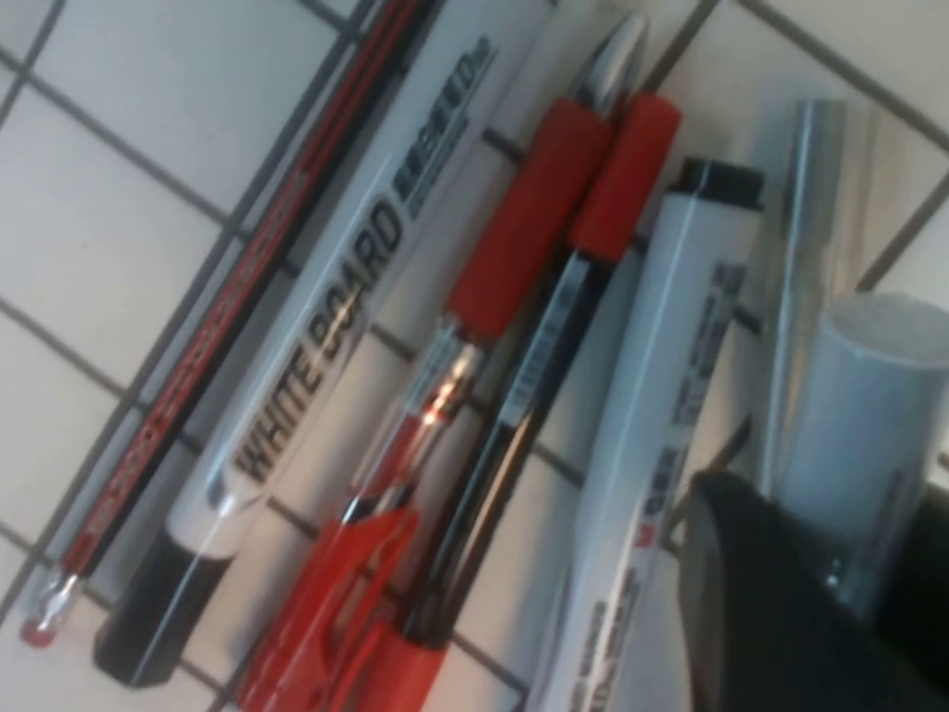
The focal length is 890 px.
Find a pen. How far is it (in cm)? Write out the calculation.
Position in the image: (709, 214)
Opposite edges: (600, 429), (686, 452)
Size in the image = √((686 − 600)² + (452 − 429)²) = 89 px
True size ≈ 1.4 cm
Depth = focal length × true size ÷ size in the image = 890 × 1.4 ÷ 89 = 14.0 cm
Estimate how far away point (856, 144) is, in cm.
14.6
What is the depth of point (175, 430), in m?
0.171
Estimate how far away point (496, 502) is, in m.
0.159
